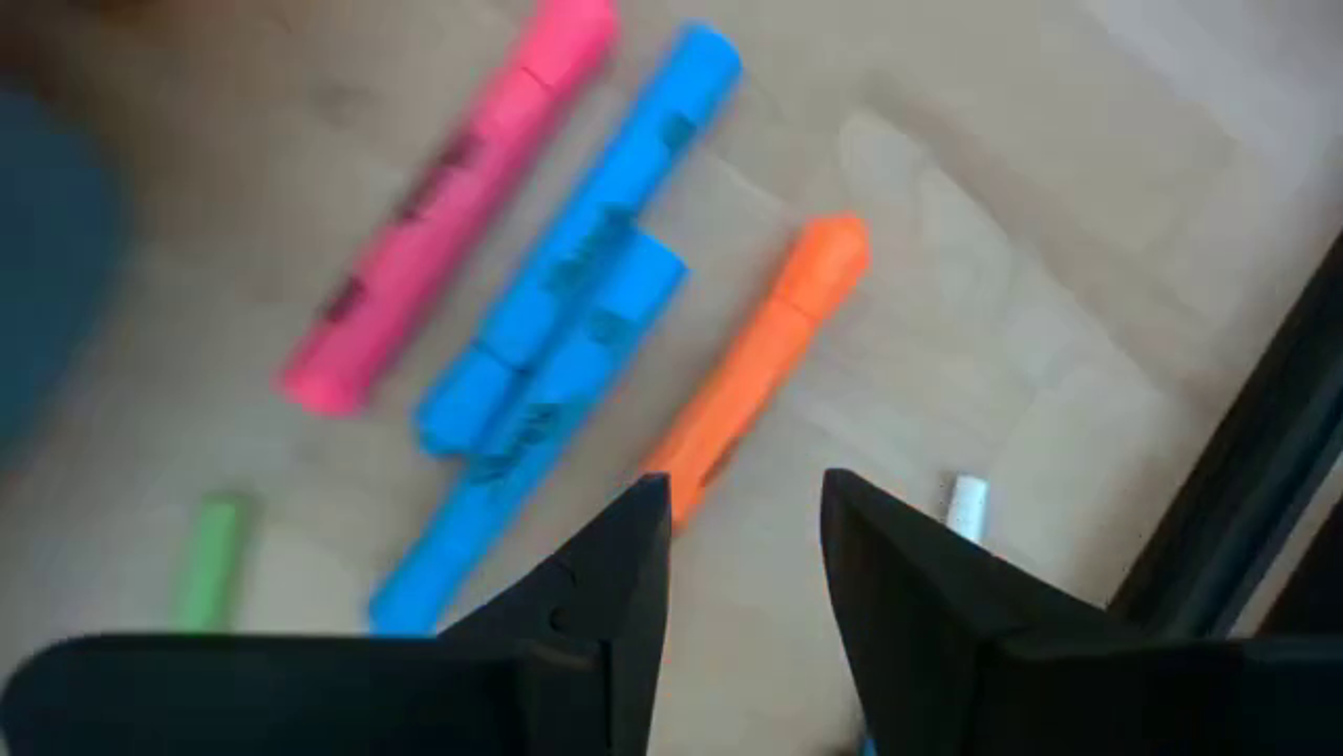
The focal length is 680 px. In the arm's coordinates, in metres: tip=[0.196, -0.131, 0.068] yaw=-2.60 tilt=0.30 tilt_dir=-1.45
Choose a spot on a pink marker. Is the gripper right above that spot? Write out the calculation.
Pink marker: pixel (448, 194)
Spot straight below the gripper: (681, 432)
Gap right in the picture ≈ -0.058 m
Gap up in the picture ≈ 0.059 m
Picture right, in the arm's axes = (cos(yaw), sin(yaw)) = (cos(-2.60), sin(-2.60)) = (-0.857, -0.516)
Picture up, in the arm's axes = (-sin(yaw), cos(yaw)) = (0.516, -0.857)
Move = gap right × picture right + gap up × picture up = -0.058 × (-0.857, -0.516) + 0.059 × (0.516, -0.857) = (0.080, -0.021) m
Goal = tip + move = (0.196, -0.131) + (0.080, -0.021) = (0.276, -0.152) m
Distance to move = √(0.080² + (-0.021)²) = 0.083 m
Lined up (within 0.02 m)? 0.083 ≥ 0.02, so no
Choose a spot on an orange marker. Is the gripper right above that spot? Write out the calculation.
Orange marker: pixel (760, 360)
Spot straight below the gripper: (681, 432)
Gap right in the picture ≈ 0.021 m
Gap up in the picture ≈ 0.019 m
Picture right, in the arm's axes = (cos(yaw), sin(yaw)) = (cos(-2.60), sin(-2.60)) = (-0.857, -0.516)
Picture up, in the arm's axes = (-sin(yaw), cos(yaw)) = (0.516, -0.857)
Move = gap right × picture right + gap up × picture up = 0.021 × (-0.857, -0.516) + 0.019 × (0.516, -0.857) = (-0.008, -0.027) m
Goal = tip + move = (0.196, -0.131) + (-0.008, -0.027) = (0.188, -0.158) m
Distance to move = √((-0.008)² + (-0.027)²) = 0.028 m
Lined up (within 0.02 m)? 0.028 ≥ 0.02, so no
